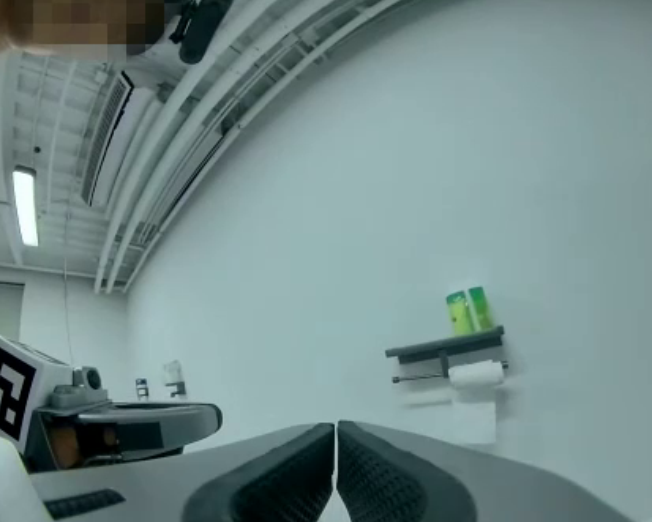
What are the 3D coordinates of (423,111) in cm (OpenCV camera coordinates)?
(33.4, -54.4, 76.4)

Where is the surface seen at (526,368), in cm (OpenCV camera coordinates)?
(48.7, 24.0, 42.6)

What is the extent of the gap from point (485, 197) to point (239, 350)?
1.183 metres

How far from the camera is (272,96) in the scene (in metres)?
1.283

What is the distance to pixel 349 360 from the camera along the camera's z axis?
2.366 feet

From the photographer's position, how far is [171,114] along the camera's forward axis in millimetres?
1217

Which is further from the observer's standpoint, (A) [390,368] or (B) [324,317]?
(B) [324,317]

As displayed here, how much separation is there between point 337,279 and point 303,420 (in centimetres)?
55.3

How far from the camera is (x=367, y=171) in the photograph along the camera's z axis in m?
0.851

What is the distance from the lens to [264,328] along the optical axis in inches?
39.43

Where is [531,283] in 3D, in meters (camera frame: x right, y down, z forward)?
(0.503, 0.035, 0.471)

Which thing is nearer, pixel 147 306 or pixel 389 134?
pixel 389 134

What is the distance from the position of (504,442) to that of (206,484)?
713mm

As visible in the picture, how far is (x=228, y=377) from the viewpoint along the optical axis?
1.112m

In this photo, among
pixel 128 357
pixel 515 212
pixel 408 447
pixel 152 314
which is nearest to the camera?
pixel 408 447

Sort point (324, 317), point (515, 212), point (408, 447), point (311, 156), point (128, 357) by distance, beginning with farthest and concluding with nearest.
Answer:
point (128, 357) > point (311, 156) > point (324, 317) > point (515, 212) > point (408, 447)

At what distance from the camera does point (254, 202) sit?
1.250 m

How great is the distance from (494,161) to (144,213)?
8.639ft

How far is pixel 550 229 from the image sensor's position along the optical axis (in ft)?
1.535

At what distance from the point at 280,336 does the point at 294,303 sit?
155 millimetres

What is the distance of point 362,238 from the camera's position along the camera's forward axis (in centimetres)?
80.0

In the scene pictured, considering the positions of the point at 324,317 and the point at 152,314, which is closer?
the point at 324,317

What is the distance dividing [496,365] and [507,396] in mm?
130
